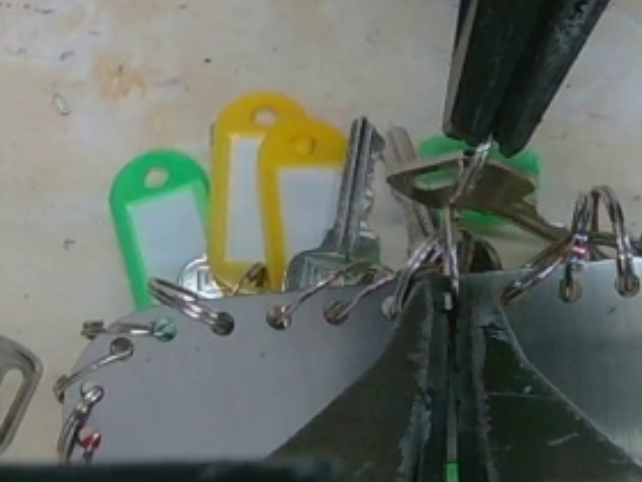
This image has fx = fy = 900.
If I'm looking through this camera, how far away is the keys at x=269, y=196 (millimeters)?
From the viewpoint of this photo, the keys at x=269, y=196 is 195 mm away.

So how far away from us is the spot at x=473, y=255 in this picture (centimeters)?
The spot at x=473, y=255 sits 14.9 cm from the camera.

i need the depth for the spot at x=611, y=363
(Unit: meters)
The spot at x=611, y=363 appears at a camera distance of 0.142 m.

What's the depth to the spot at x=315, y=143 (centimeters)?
Measured from the camera, the spot at x=315, y=143 is 20.2 cm away.

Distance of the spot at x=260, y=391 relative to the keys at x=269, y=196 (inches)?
distance from the keys at x=269, y=196 to the spot at x=260, y=391 is roughly 2.1 in

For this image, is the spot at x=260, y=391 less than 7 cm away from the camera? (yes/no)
No

